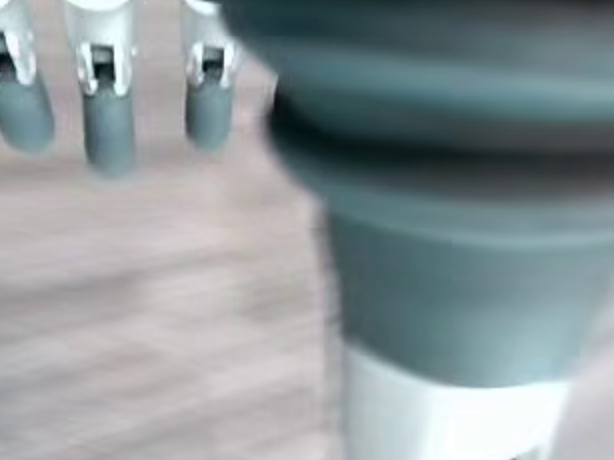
The floor at x=157, y=383 is how far from the camera?
0.543 m
The spot at x=367, y=143 is how far from the camera?
0.065 m
The spot at x=45, y=405 is how far from the camera?
0.485 m
The spot at x=117, y=313 is how far from the camera?
0.530 m
The spot at x=415, y=309 is how far from the camera?
0.074 m
